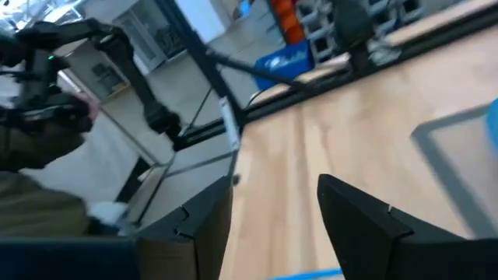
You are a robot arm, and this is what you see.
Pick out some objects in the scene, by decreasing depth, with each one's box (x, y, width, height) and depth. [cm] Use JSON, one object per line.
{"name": "blue plastic bin", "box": [253, 40, 61, 50], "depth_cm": 224.7}
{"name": "blue round object", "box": [486, 100, 12, 52], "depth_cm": 31.3}

